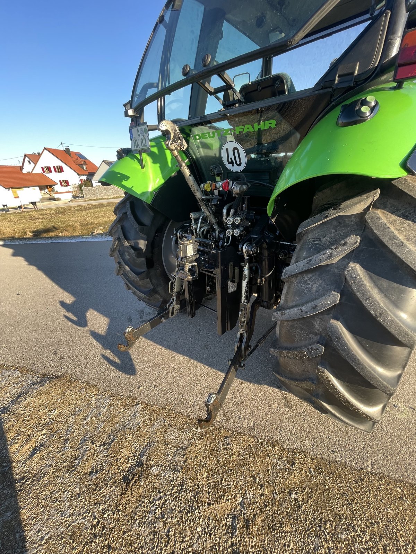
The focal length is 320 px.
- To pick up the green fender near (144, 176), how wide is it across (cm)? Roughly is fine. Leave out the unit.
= 48
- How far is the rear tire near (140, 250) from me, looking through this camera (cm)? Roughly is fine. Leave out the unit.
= 336
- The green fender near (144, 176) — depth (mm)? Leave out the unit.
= 3083
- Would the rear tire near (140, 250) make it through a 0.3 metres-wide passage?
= No.
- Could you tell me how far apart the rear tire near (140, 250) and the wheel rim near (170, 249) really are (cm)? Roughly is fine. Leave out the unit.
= 41
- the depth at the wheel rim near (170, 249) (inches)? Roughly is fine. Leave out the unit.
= 144
